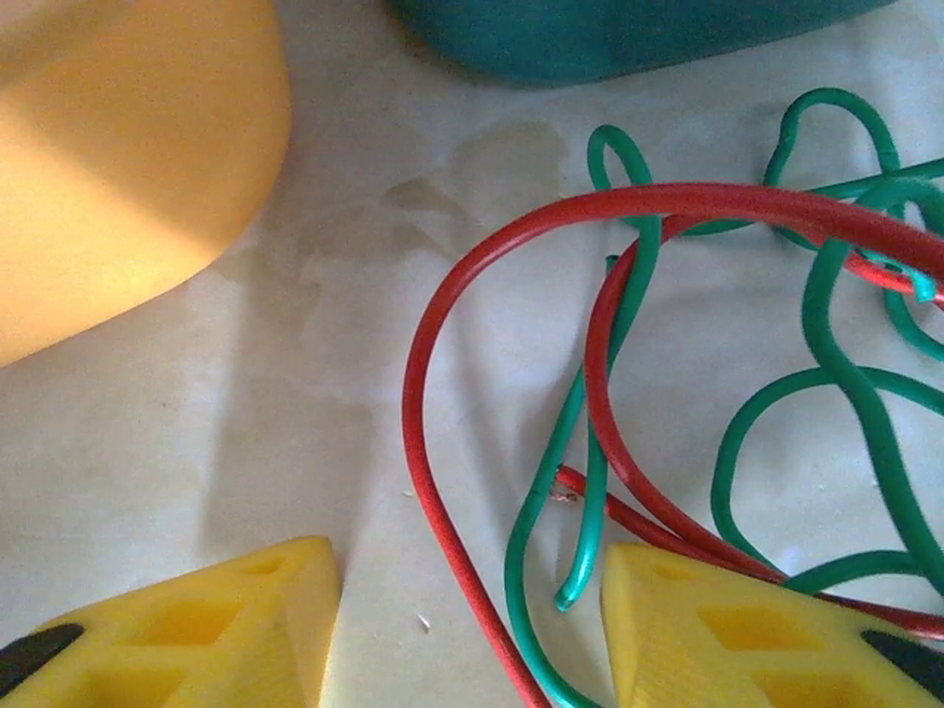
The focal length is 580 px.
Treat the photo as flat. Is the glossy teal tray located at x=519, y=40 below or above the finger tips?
above

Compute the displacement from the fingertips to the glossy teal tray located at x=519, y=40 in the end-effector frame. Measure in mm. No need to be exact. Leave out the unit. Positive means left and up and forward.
(-10, 78, 56)

